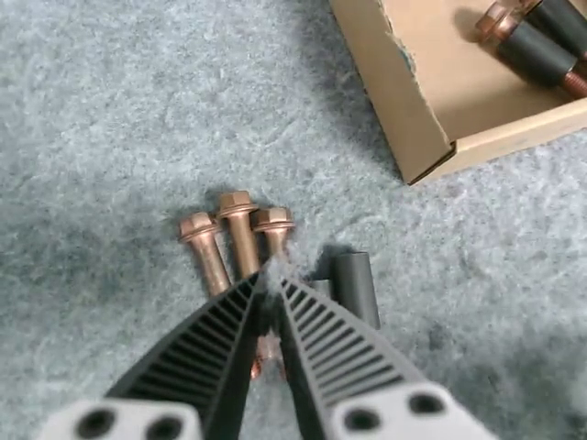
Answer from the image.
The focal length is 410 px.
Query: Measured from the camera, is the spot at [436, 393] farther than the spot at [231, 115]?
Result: No
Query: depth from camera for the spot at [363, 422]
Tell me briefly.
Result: Close to 2.9 in.
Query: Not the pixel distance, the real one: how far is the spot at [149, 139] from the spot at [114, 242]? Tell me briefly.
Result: 2.0 in
